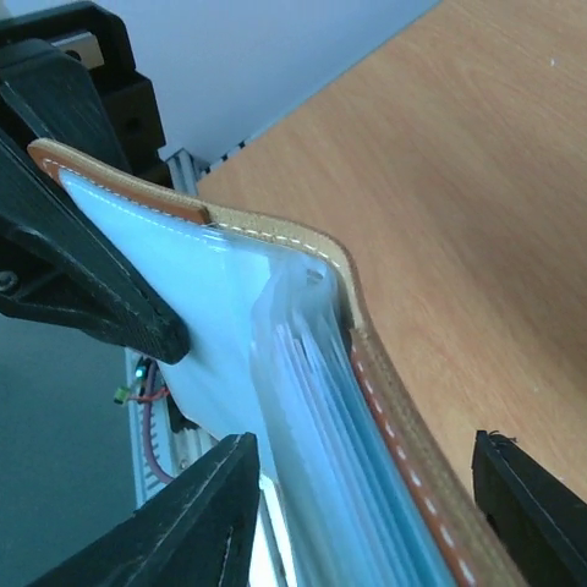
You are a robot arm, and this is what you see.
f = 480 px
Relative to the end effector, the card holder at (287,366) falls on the left.
